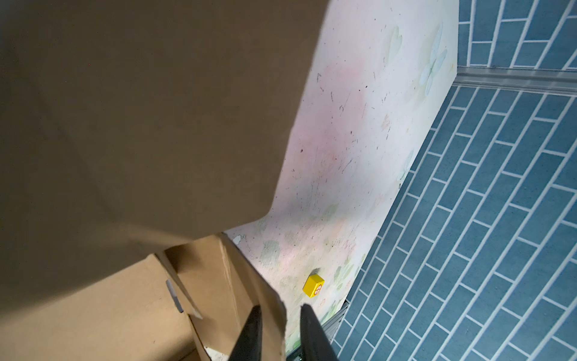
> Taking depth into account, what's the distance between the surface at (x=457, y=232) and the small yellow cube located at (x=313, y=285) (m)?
0.475 meters
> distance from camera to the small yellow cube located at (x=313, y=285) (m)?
0.354 meters
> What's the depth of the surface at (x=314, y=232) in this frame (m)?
0.306 meters
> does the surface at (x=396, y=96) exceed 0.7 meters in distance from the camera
no
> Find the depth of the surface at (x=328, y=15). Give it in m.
0.167 meters
